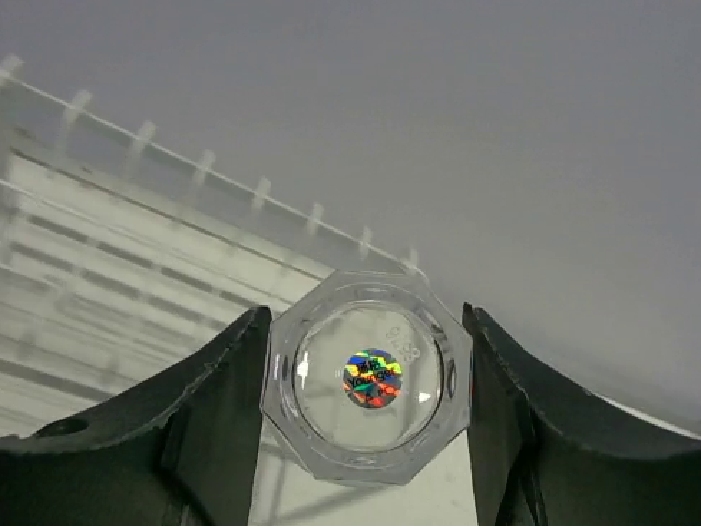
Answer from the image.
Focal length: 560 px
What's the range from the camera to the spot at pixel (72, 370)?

It's about 50.2 centimetres away.

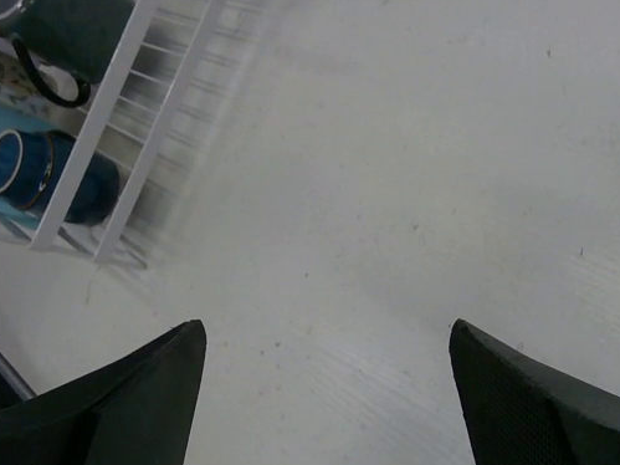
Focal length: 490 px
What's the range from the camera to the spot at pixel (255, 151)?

It's about 41.3 centimetres away.

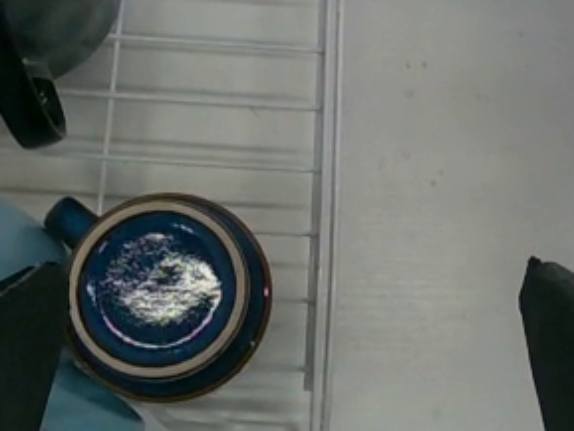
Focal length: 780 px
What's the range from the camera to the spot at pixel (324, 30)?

It's about 37.4 centimetres away.

